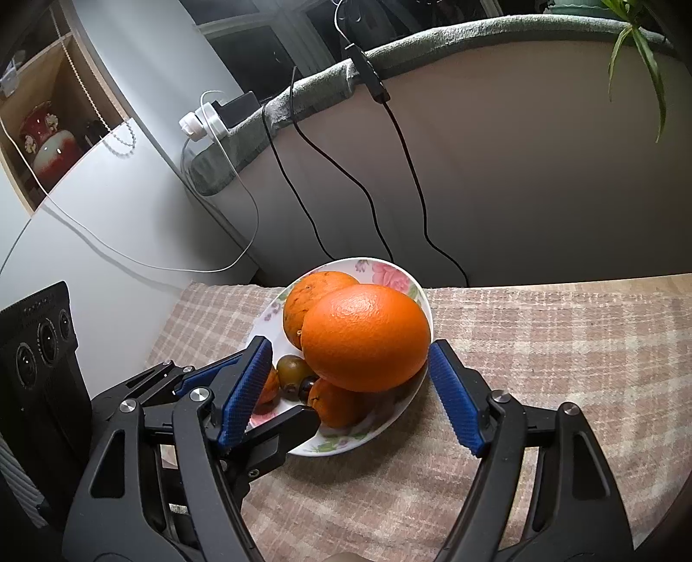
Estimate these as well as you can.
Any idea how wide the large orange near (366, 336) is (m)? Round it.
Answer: 0.07 m
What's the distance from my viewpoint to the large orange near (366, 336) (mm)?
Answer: 125 mm
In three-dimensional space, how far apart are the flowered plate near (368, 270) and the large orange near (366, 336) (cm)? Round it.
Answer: 12 cm
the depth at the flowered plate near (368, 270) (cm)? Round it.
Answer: 24 cm
